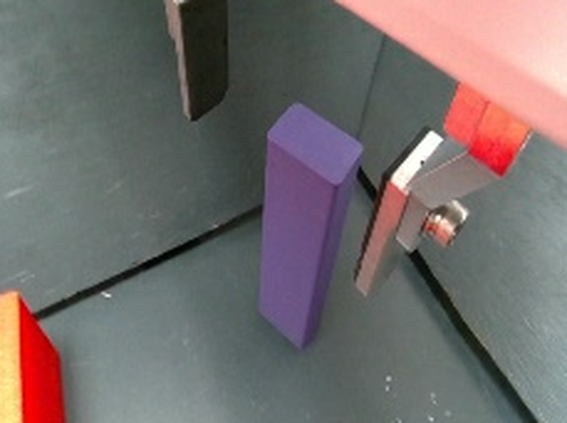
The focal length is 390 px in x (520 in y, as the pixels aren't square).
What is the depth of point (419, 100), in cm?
24.9
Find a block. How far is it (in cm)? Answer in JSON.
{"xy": [313, 164], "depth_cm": 14.1}
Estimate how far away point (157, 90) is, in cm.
22.2
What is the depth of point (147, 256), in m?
0.23
